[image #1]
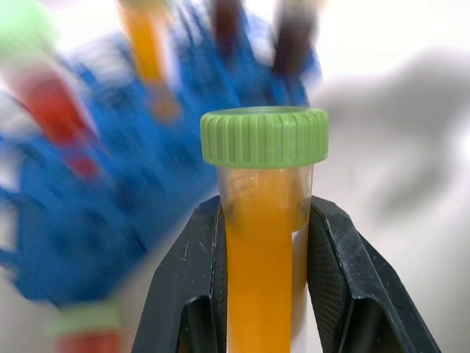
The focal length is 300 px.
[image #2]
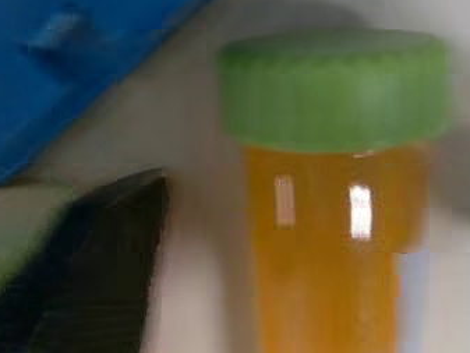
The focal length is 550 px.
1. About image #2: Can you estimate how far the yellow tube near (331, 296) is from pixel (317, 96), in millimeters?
About 34 millimeters apart.
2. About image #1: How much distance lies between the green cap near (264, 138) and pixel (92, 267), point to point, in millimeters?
Just about 131 millimeters.
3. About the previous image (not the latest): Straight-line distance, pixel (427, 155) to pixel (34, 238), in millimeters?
~294 millimeters
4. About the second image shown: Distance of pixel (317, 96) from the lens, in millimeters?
Somewhere near 70 millimeters.
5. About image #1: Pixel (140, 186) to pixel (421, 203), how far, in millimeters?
Roughly 207 millimeters in a straight line.
